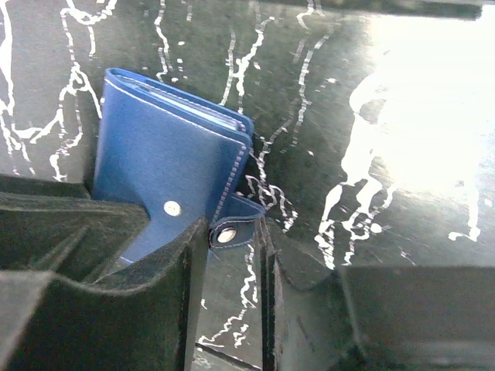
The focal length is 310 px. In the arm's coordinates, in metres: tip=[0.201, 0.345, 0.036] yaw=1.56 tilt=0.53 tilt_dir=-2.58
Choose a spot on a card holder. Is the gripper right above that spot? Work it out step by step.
Card holder: pixel (162, 154)
Going straight down, the gripper lands at: (233, 219)
Gap right in the image ~ -0.033 m
Gap up in the image ~ 0.032 m
Image right, in the arm's axes = (cos(yaw), sin(yaw)) = (cos(1.56), sin(1.56)) = (0.011, 1.000)
Image up, in the arm's axes = (-sin(yaw), cos(yaw)) = (-1.000, 0.011)
Move = gap right * image right + gap up * image up = -0.033 * (0.011, 1.000) + 0.032 * (-1.000, 0.011) = (-0.032, -0.033) m
Goal = tip + move = (0.201, 0.345) + (-0.032, -0.033) = (0.169, 0.312) m
Length of the move = sqrt((-0.032)**2 + (-0.033)**2) = 0.046 m
Lined up (within 0.02 m)? 0.046 >= 0.02, so no
